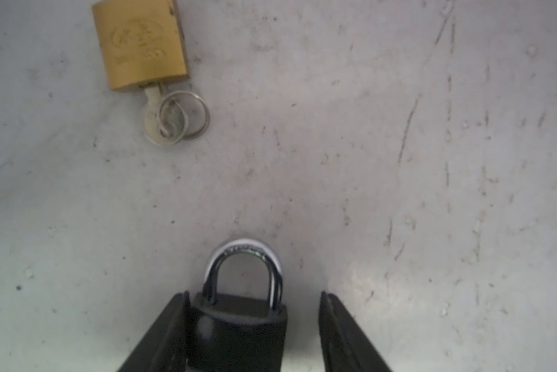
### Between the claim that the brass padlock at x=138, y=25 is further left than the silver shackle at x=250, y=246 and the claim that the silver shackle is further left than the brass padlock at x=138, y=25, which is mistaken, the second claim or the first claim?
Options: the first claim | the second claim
the second claim

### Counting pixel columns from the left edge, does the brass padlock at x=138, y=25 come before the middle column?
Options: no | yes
yes

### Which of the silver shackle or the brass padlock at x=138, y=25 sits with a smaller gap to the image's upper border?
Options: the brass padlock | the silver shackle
the brass padlock

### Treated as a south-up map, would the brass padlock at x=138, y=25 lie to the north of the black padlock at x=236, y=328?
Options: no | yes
no

